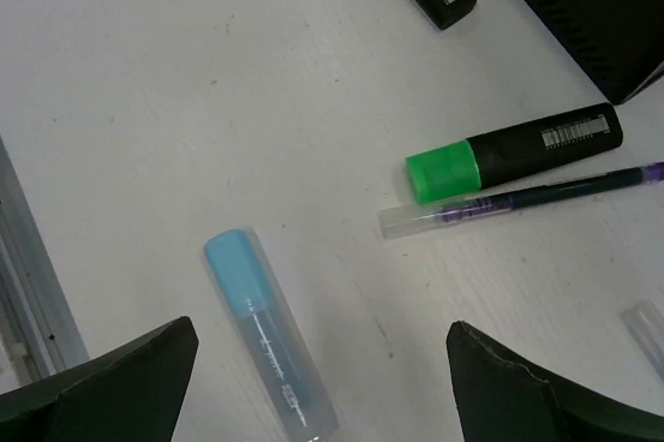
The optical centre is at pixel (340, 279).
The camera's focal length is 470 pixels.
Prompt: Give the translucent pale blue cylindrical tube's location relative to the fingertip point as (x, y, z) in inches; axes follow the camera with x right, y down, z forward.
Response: (-1.2, 0.6, 4.1)

